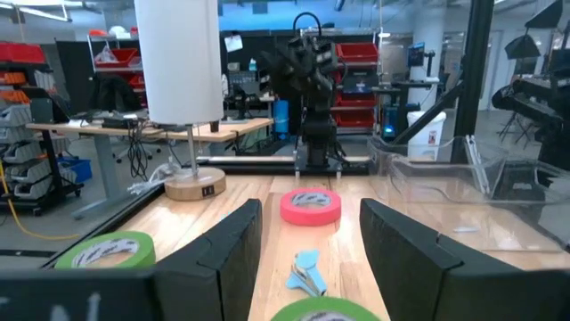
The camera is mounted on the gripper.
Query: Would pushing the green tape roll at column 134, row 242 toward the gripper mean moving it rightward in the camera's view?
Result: yes
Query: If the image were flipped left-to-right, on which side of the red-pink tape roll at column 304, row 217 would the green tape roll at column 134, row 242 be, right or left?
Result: right
